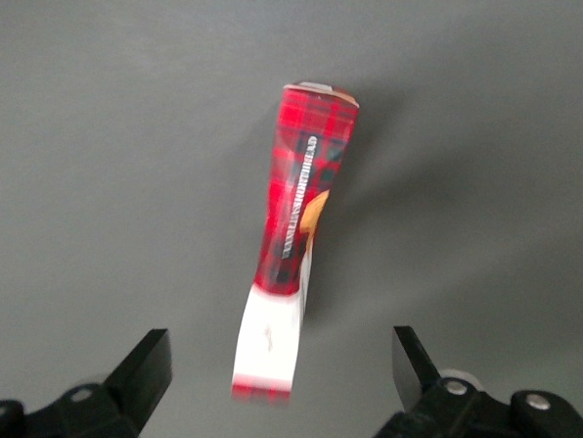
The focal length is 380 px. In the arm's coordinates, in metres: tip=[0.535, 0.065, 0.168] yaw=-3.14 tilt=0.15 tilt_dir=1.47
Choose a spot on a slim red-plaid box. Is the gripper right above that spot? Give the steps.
Slim red-plaid box: pixel (302, 213)
Going straight down, the gripper lands at: (288, 254)
Offset right in the image ≈ 0.010 m
Offset up in the image ≈ 0.027 m
Image right, in the arm's axes = (cos(yaw), sin(yaw)) = (cos(-3.14), sin(-3.14)) = (-1.000, -0.002)
Image up, in the arm's axes = (-sin(yaw), cos(yaw)) = (0.002, -1.000)
Move = offset right * image right + offset up * image up = 0.010 * (-1.000, -0.002) + 0.027 * (0.002, -1.000) = (-0.010, -0.027) m
Goal = tip + move = (0.535, 0.065) + (-0.010, -0.027) = (0.525, 0.038) m
Length of the move = sqrt((-0.010)^2 + (-0.027)^2) = 0.029 m
Lined up (within 0.02 m)? 0.029 >= 0.02, so no
